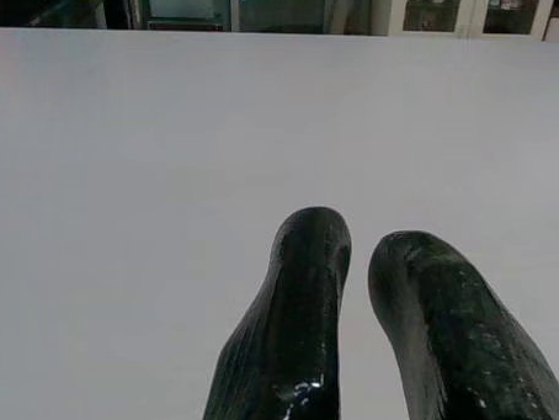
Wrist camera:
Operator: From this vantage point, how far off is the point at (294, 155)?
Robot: 34.2cm
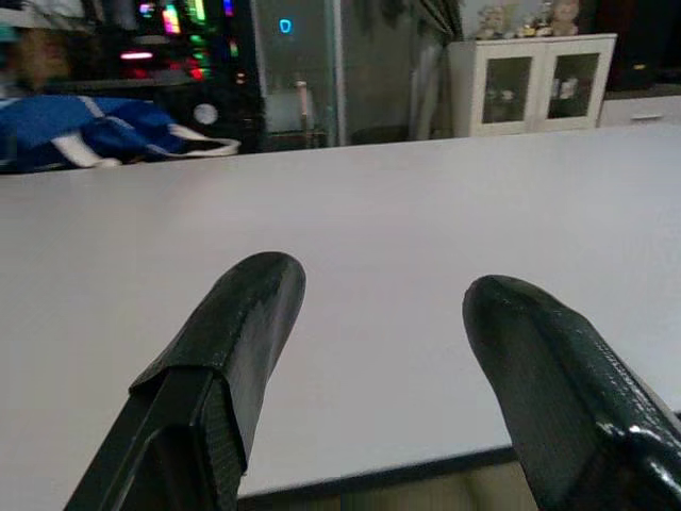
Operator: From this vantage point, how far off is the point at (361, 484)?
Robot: 20.3cm
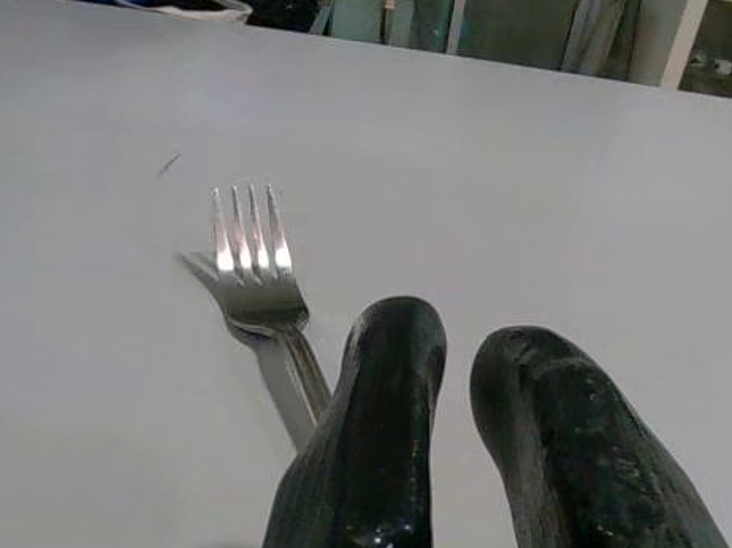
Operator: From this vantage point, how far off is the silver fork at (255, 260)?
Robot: 20.7cm
